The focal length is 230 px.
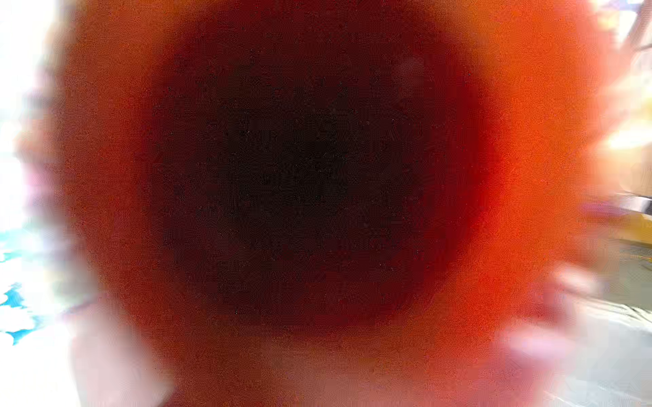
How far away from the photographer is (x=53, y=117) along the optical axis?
0.077 m

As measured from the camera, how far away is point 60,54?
0.077m
